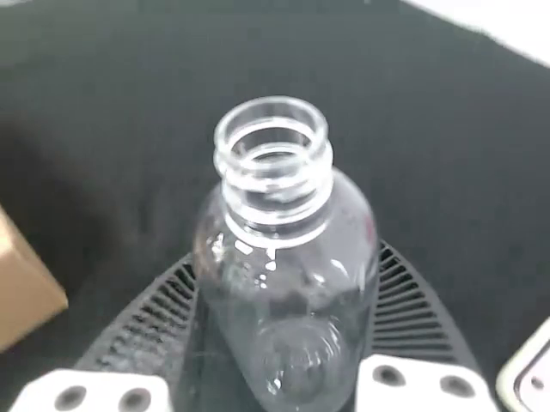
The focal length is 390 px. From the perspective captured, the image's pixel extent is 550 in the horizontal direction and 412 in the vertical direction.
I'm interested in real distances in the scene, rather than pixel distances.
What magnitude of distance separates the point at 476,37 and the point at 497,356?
235 mm

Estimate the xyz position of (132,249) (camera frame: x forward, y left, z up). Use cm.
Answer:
(19.0, 6.7, -2.3)

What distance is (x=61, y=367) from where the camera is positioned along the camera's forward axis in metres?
0.160

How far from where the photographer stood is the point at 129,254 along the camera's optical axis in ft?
0.620

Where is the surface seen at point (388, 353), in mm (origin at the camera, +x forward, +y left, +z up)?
(86, -26, -33)

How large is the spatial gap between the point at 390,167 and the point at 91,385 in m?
0.186

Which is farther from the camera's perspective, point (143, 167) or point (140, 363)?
point (143, 167)

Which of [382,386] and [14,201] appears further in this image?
[14,201]

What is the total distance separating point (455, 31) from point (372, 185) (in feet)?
0.553

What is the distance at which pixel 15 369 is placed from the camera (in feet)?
0.516

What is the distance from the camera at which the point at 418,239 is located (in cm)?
19.4

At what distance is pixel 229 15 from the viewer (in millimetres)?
304

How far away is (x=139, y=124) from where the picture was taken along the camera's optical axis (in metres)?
0.236

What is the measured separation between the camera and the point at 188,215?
20.1cm

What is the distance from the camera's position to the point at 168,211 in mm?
202

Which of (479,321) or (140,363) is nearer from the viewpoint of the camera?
(140,363)

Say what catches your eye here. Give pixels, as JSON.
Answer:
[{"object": "clear held bottle", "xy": [277, 207]}]

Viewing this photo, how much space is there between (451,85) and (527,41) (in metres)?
0.087
